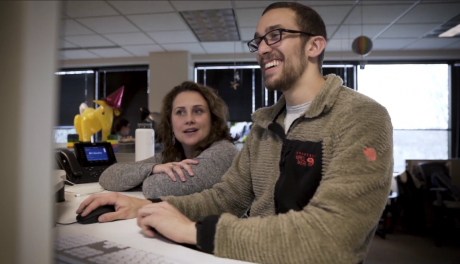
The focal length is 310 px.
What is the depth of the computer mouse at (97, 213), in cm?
91.1
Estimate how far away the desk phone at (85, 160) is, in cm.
172.2
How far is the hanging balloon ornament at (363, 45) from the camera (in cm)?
420.3
